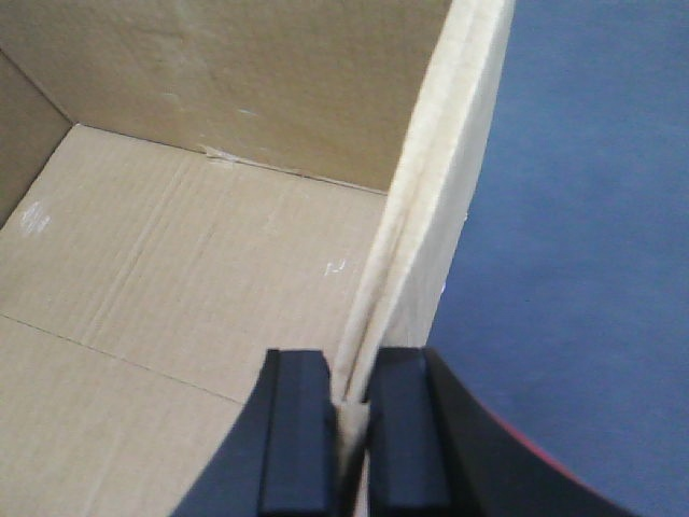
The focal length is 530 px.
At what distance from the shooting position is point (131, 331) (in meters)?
0.319

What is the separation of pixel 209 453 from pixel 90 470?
64 millimetres

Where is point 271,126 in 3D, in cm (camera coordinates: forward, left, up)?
(30.9, 4.1, 6.6)

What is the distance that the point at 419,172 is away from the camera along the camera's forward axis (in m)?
0.105

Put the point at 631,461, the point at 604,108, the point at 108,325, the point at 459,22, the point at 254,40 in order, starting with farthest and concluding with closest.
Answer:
the point at 604,108 > the point at 631,461 > the point at 108,325 > the point at 254,40 > the point at 459,22

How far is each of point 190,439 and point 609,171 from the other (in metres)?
0.502

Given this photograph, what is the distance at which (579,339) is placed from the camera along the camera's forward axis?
0.497 m

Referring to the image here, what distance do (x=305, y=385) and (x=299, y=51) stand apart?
0.190 meters

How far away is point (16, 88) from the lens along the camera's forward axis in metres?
0.349

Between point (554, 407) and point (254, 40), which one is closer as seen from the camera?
point (254, 40)

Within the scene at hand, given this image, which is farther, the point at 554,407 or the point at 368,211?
the point at 554,407

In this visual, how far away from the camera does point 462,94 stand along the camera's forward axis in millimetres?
107

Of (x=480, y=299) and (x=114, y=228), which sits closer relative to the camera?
(x=114, y=228)

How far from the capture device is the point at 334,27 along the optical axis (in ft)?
0.755

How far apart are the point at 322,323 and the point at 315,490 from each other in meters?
0.241

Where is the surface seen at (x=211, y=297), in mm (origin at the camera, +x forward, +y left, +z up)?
(321, 79, -34)

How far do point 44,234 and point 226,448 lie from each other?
13.49 inches

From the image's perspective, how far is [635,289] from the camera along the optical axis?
51.1cm

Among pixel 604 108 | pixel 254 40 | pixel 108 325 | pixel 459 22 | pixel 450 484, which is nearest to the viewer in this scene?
pixel 450 484

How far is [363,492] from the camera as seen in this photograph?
0.117m

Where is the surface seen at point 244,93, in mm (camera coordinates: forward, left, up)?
(292, 53, 80)

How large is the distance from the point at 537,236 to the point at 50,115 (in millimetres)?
443

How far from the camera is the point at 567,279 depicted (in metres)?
0.524
